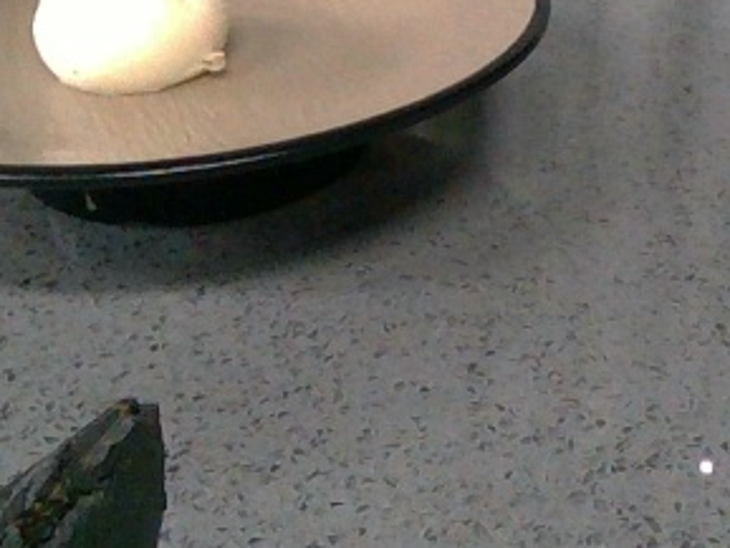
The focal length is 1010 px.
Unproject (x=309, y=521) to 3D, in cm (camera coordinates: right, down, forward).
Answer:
(-1.0, 4.6, 19.4)

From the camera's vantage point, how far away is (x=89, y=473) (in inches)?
3.53

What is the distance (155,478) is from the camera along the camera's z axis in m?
0.10

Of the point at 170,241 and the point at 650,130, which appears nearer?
the point at 170,241

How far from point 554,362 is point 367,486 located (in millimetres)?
56

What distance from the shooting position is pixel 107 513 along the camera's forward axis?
0.09 meters

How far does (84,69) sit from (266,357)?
0.422 ft

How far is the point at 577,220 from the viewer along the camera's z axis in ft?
0.92

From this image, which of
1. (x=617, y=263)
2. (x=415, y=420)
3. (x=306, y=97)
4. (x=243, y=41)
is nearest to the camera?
(x=415, y=420)

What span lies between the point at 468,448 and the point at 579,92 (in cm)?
18.7

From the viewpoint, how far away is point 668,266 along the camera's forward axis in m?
0.26

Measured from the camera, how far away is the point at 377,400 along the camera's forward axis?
22.2 cm

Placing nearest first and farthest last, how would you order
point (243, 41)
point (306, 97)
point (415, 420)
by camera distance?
point (415, 420) < point (306, 97) < point (243, 41)

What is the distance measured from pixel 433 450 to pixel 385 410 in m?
0.02

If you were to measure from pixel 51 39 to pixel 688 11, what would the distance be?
10.26 inches

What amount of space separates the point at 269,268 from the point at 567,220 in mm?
84

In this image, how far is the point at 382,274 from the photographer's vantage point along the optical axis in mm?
263

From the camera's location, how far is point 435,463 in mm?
204

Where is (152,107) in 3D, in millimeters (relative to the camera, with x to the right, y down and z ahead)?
(-66, -52, 319)

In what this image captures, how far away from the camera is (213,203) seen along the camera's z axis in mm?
294

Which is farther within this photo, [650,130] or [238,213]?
[650,130]

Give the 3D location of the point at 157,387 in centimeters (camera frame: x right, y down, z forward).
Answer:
(-4.5, 2.5, 23.0)

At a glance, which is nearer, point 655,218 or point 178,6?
point 655,218
